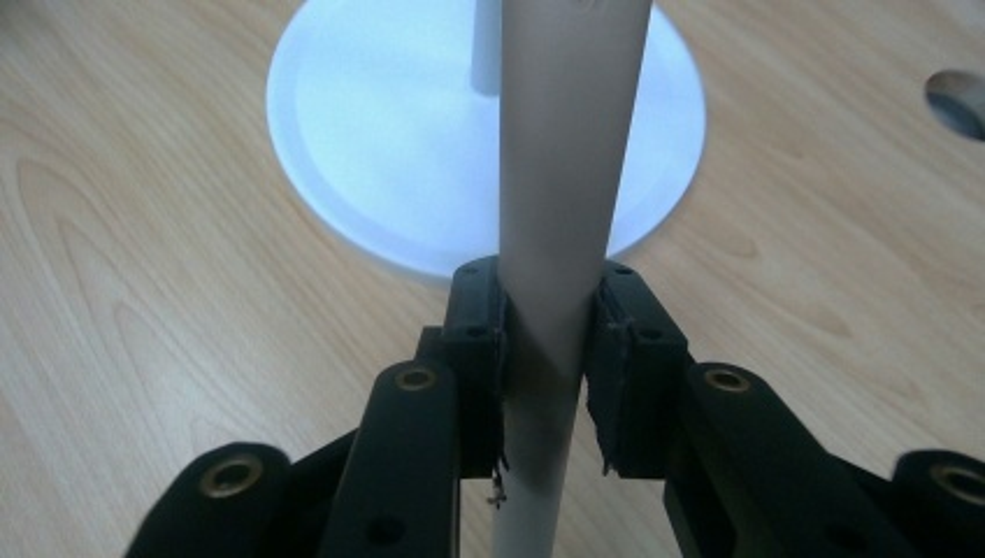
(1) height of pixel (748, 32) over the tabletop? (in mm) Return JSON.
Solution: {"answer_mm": 0}
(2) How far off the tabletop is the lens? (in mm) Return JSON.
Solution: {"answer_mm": 199}
